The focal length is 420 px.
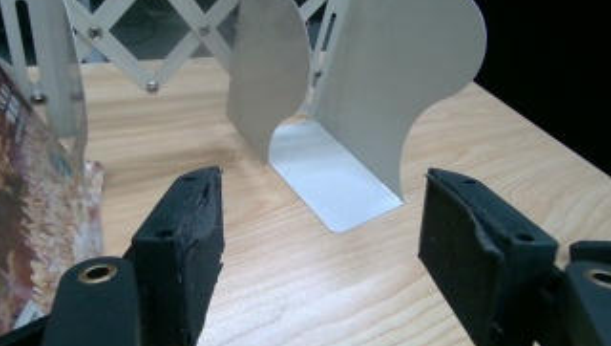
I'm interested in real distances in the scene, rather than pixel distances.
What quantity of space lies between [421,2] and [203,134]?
0.694 feet

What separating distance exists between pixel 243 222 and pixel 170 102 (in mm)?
165

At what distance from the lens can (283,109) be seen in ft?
0.968

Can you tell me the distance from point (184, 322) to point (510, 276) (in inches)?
2.25

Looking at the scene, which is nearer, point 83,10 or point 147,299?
point 147,299

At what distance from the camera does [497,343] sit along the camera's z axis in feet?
0.249

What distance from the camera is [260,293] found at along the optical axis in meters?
0.270

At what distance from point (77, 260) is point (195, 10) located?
0.187 meters

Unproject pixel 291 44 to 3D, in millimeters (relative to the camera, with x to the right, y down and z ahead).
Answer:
(-10, -83, 269)

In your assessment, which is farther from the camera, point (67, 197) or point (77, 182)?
point (77, 182)

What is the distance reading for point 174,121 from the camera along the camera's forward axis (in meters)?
0.383

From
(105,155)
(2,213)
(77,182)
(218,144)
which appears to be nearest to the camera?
(2,213)

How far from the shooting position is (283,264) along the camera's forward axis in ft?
0.960

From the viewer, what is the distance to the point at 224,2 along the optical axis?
1.002 ft

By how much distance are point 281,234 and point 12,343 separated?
256 millimetres

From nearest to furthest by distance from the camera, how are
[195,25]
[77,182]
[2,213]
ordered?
[2,213] → [77,182] → [195,25]

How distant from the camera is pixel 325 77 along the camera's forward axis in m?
0.408

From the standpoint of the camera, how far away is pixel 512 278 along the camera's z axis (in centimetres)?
7.2

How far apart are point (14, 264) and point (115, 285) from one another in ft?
0.487

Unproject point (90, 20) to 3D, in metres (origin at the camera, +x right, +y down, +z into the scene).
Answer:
(-0.137, -0.098, 0.257)

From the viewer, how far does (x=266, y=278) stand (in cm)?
28.1

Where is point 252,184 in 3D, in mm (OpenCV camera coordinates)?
(-44, 10, 346)
